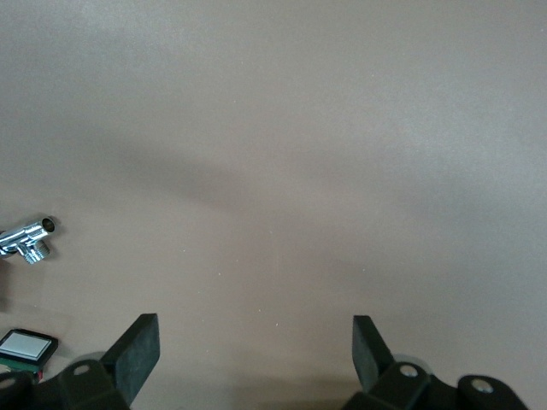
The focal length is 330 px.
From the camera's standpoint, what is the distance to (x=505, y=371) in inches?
15.14

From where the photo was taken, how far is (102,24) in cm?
26.3

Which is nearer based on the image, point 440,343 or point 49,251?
point 49,251

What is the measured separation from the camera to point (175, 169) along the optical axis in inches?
11.87

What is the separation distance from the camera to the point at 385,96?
28.3 cm

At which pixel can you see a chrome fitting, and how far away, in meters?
(30, 237), 0.303 meters

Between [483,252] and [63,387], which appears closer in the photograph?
[63,387]

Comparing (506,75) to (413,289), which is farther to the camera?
(413,289)

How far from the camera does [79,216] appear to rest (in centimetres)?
31.5

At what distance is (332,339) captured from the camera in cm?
36.6

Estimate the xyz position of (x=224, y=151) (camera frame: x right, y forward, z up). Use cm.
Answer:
(-4.6, 29.7, 5.1)

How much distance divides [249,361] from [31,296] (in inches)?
9.57

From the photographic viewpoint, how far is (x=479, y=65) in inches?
10.83

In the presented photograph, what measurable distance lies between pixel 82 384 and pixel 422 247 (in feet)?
1.018

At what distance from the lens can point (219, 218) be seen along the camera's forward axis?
1.041 ft

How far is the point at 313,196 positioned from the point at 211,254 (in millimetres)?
115

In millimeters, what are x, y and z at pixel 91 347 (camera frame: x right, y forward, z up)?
(-205, 366, -155)

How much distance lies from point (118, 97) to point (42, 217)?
141mm
